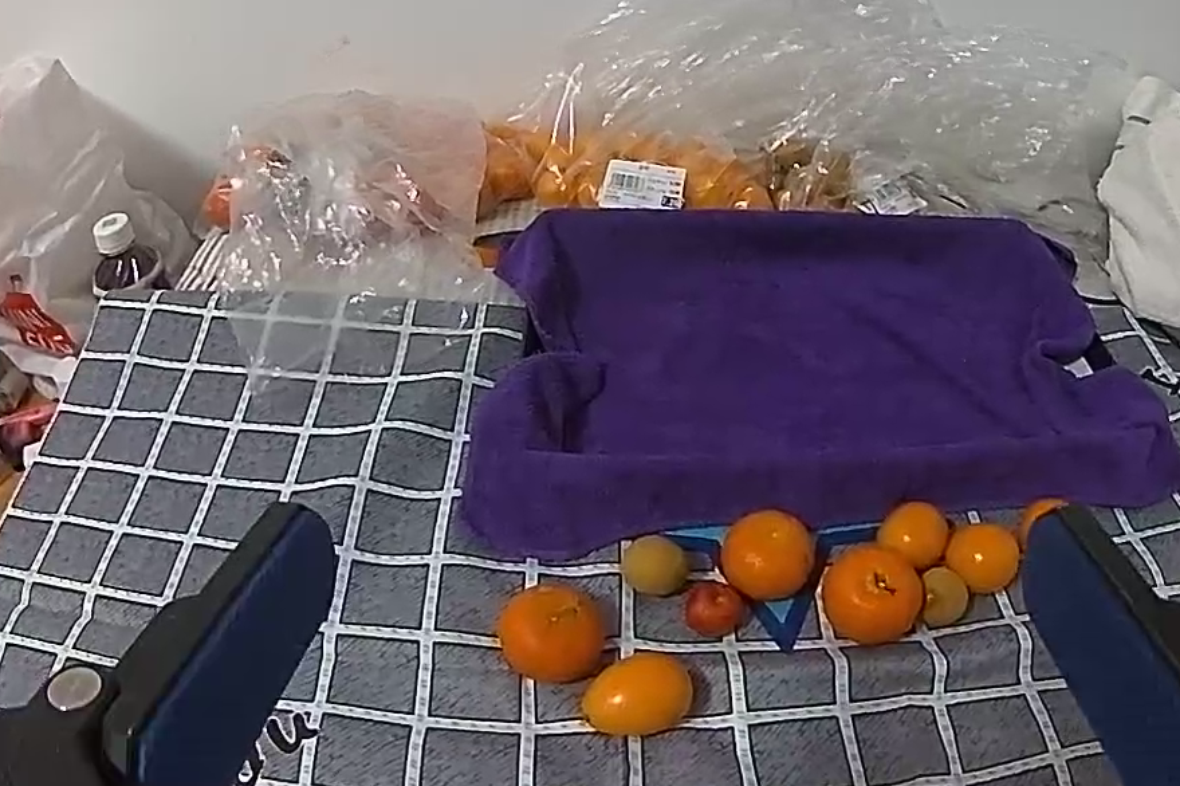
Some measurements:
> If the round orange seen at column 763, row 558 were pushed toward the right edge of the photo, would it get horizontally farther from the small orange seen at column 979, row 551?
no
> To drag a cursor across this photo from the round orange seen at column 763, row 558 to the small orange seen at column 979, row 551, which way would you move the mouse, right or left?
right
